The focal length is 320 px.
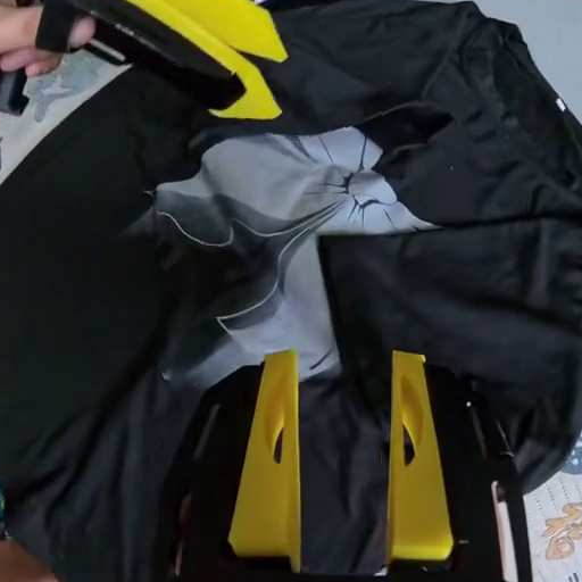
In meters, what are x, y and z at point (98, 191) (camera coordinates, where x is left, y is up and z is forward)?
(0.214, 0.118, 0.325)

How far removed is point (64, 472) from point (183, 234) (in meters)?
0.304

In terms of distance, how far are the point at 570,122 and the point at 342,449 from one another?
0.476m

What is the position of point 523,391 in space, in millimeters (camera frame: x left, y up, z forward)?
(-222, -88, 242)

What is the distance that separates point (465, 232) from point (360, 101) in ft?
0.564

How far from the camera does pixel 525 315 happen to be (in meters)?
0.253

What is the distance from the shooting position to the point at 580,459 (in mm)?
233

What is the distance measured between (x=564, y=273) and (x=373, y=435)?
0.845 feet

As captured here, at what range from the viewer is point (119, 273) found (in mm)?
310

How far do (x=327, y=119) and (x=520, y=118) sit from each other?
0.731 ft

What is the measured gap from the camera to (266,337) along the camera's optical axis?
0.280 m

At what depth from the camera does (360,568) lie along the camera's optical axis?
24.4 cm

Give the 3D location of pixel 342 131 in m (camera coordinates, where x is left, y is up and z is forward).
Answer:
(-0.046, 0.161, 0.303)

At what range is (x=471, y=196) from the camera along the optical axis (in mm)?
279

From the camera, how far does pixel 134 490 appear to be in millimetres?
280

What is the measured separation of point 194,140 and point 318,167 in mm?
131

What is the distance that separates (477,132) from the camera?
0.951 feet

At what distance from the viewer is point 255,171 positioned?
1.000 ft
